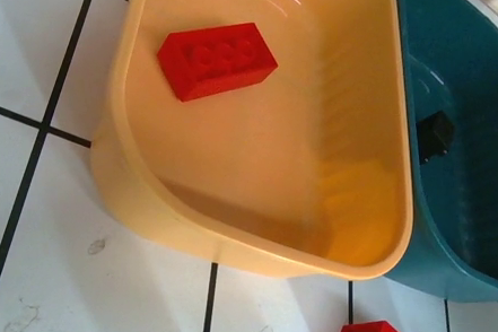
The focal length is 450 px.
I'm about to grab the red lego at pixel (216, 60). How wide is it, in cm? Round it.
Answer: 4cm, roughly.
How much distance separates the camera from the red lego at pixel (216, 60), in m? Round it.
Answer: Estimated at 0.25m.
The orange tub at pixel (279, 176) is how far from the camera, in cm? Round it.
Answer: Its depth is about 27cm.
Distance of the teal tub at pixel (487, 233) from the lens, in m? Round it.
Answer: Depth: 0.35m.
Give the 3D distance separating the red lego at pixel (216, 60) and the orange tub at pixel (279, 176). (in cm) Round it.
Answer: About 8cm.
